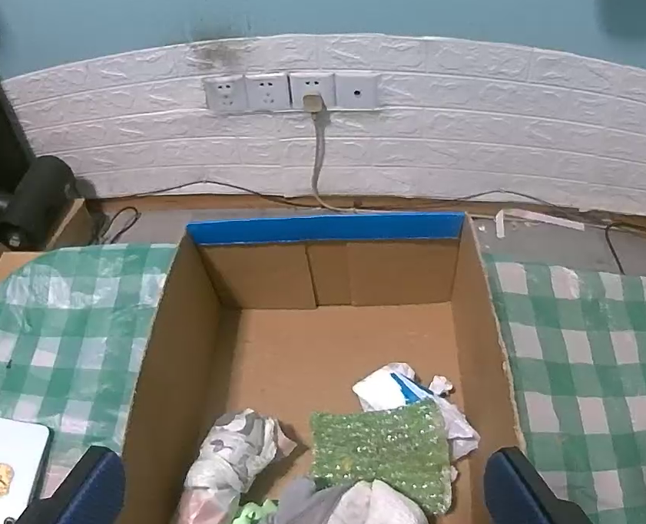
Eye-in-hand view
Identify whichever of the spot at 355,97 and the spot at 320,416 lies farther from the camera. -> The spot at 355,97
Which one is more in the foreground, the spot at 154,268 or the spot at 631,109? -> The spot at 154,268
Which lies at the greater depth: the spot at 505,429 or the spot at 477,285? -> The spot at 477,285
